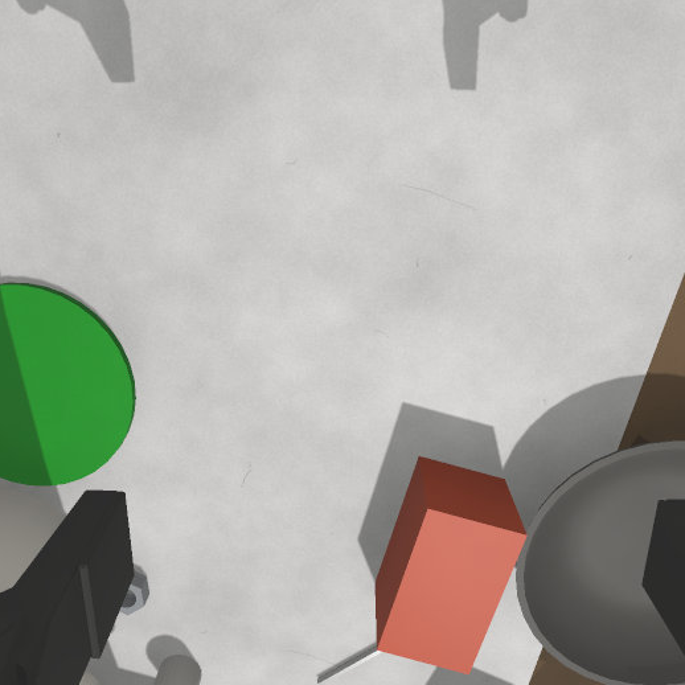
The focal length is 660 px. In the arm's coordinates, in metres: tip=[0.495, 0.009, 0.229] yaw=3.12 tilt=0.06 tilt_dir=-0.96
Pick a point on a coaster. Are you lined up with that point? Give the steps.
Coaster: pixel (33, 385)
Where the gripper would land: (373, 325)
Error right in the image ≈ -0.136 m
Error up in the image ≈ -0.028 m
Image right, in the arm's axes = (cos(yaw), sin(yaw)) = (cos(3.12), sin(3.12)) = (-1.000, 0.022)
Image up, in the arm's axes = (-sin(yaw), cos(yaw)) = (-0.022, -1.000)
Move = error right * image right + error up * image up = -0.136 * (-1.000, 0.022) + (-0.028) * (-0.022, -1.000) = (0.137, 0.025) m
Target = tip + move = (0.495, 0.009) + (0.137, 0.025) = (0.632, 0.034) m
Length of the move = sqrt(0.137^2 + 0.025^2) = 0.139 m
Lined up (within 0.02 m)? 0.139 >= 0.02, so no
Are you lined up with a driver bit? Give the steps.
Driver bit: pixel (348, 665)
Where the gripper would land: (373, 325)
Error right in the image ≈ -0.007 m
Error up in the image ≈ -0.160 m
Image right, in the arm's axes = (cos(yaw), sin(yaw)) = (cos(3.12), sin(3.12)) = (-1.000, 0.022)
Image up, in the arm's axes = (-sin(yaw), cos(yaw)) = (-0.022, -1.000)
Move = error right * image right + error up * image up = -0.007 * (-1.000, 0.022) + (-0.160) * (-0.022, -1.000) = (0.011, 0.160) m
Target = tip + move = (0.495, 0.009) + (0.011, 0.160) = (0.506, 0.169) m
Length of the move = sqrt(0.011^2 + 0.160^2) = 0.160 m
Lined up (within 0.02 m)? 0.160 >= 0.02, so no
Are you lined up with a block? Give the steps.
Block: pixel (446, 565)
Where the gripper would land: (373, 325)
Error right in the image ≈ 0.028 m
Error up in the image ≈ -0.078 m
Image right, in the arm's axes = (cos(yaw), sin(yaw)) = (cos(3.12), sin(3.12)) = (-1.000, 0.022)
Image up, in the arm's axes = (-sin(yaw), cos(yaw)) = (-0.022, -1.000)
Move = error right * image right + error up * image up = 0.028 * (-1.000, 0.022) + (-0.078) * (-0.022, -1.000) = (-0.026, 0.079) m
Target = tip + move = (0.495, 0.009) + (-0.026, 0.079) = (0.469, 0.088) m
Length of the move = sqrt((-0.026)^2 + 0.079^2) = 0.083 m
Lined up (within 0.02 m)? 0.083 >= 0.02, so no
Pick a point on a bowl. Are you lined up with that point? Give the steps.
Bowl: pixel (603, 567)
Where the gripper would land: (373, 325)
Error right in the image ≈ 0.098 m
Error up in the image ≈ -0.102 m
Image right, in the arm's axes = (cos(yaw), sin(yaw)) = (cos(3.12), sin(3.12)) = (-1.000, 0.022)
Image up, in the arm's axes = (-sin(yaw), cos(yaw)) = (-0.022, -1.000)
Move = error right * image right + error up * image up = 0.098 * (-1.000, 0.022) + (-0.102) * (-0.022, -1.000) = (-0.096, 0.104) m
Target = tip + move = (0.495, 0.009) + (-0.096, 0.104) = (0.399, 0.113) m
Length of the move = sqrt((-0.096)^2 + 0.104^2) = 0.142 m
Lined up (within 0.02 m)? 0.142 >= 0.02, so no
